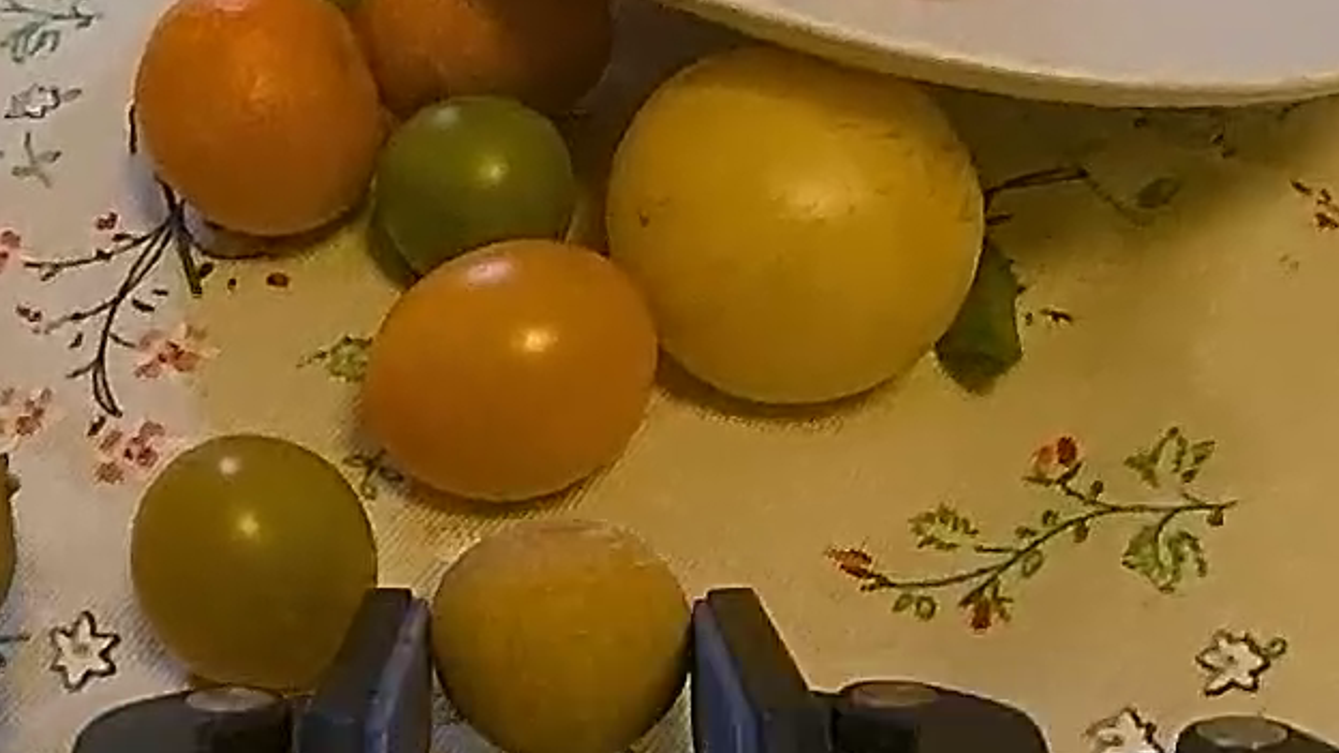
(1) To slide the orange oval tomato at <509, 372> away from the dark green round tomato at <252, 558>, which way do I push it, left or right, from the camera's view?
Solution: right
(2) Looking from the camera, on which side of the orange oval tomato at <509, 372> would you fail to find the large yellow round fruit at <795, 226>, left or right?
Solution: left
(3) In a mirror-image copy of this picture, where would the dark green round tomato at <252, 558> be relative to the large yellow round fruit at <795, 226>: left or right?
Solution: right
